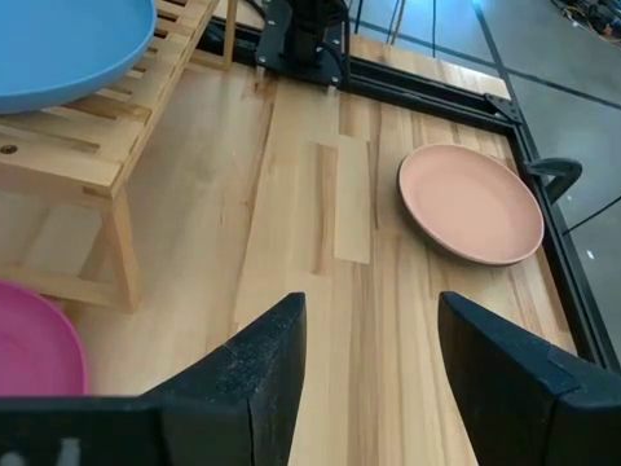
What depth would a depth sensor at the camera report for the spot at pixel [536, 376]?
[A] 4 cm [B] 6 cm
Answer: B
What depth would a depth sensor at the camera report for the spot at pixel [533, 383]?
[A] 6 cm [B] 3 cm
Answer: A
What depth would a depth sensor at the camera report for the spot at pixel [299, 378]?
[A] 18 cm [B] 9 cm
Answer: B
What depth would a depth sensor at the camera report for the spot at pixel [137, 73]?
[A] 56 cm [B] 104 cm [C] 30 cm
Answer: C
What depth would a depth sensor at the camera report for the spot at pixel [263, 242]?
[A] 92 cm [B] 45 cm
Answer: B
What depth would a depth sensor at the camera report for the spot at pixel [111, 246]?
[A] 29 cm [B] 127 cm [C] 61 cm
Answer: A
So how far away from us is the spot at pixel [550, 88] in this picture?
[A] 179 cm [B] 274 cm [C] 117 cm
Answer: B
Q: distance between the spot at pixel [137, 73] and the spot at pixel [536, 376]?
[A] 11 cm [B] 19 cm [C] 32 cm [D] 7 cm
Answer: C
